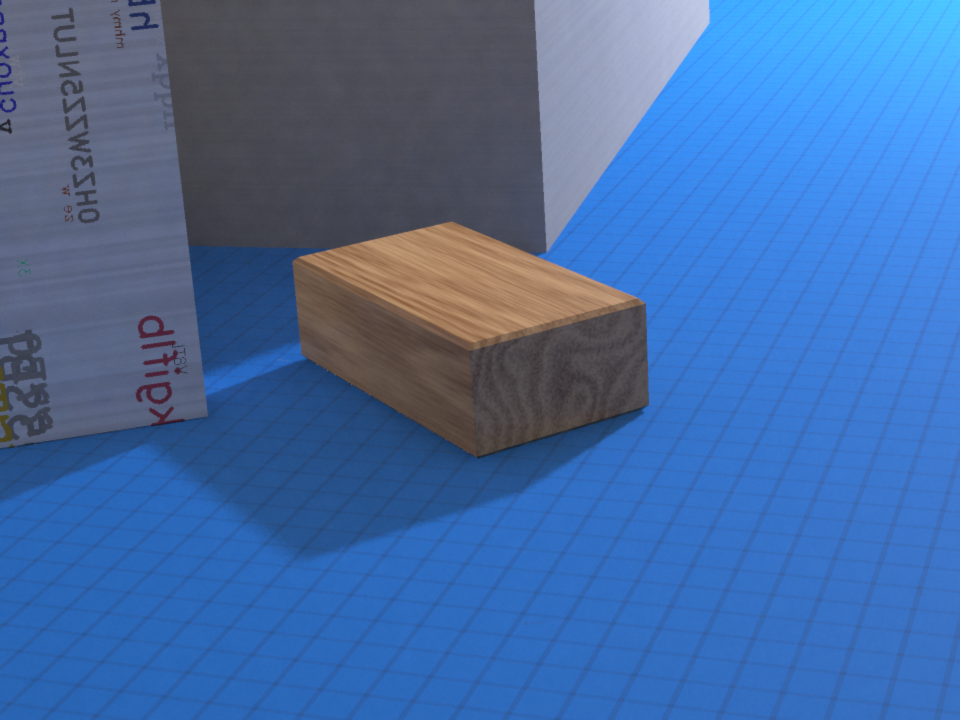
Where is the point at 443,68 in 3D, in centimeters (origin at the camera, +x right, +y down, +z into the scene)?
(-1.2, -9.9, 67.3)

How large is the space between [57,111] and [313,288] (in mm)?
98

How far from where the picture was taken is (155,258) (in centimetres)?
54.1

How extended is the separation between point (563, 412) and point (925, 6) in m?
0.602

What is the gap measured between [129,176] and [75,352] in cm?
5.1

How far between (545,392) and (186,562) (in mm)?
109

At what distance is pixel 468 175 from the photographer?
2.246 ft

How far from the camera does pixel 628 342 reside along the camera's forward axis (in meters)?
0.537

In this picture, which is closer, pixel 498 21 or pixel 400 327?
pixel 400 327

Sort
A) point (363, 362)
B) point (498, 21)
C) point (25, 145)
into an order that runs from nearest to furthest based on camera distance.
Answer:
point (25, 145) < point (363, 362) < point (498, 21)

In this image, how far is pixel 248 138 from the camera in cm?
70.0

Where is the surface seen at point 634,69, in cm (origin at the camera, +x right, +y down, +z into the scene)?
(6.5, -12.3, 84.0)

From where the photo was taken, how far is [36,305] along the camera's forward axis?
0.536 m

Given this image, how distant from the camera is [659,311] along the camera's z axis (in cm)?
62.3

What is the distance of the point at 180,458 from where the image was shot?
53.4 centimetres

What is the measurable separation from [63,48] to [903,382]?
24.6cm

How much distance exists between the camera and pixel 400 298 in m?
0.548

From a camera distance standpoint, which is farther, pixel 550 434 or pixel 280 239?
pixel 280 239

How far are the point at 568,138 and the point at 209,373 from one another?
18.6cm

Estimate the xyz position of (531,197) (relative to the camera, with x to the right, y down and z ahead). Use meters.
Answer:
(0.018, -0.056, 0.682)

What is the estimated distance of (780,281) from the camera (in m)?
0.644

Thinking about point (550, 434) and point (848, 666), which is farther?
point (550, 434)

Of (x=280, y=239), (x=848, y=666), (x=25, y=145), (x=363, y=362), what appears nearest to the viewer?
(x=848, y=666)
